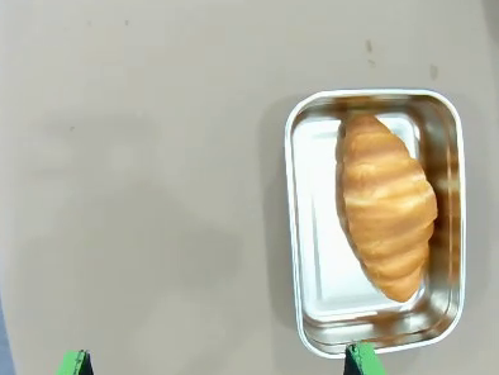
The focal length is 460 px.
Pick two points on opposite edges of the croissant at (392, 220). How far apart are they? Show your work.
Actual span ~ 13.2 cm
Edges: (344, 123), (421, 276)
Span in pixels = sqrt((421 - 344)**2 + (276 - 123)**2) = 171 px
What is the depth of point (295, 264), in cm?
34.5
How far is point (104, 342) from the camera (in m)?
0.374
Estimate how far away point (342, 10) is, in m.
0.326
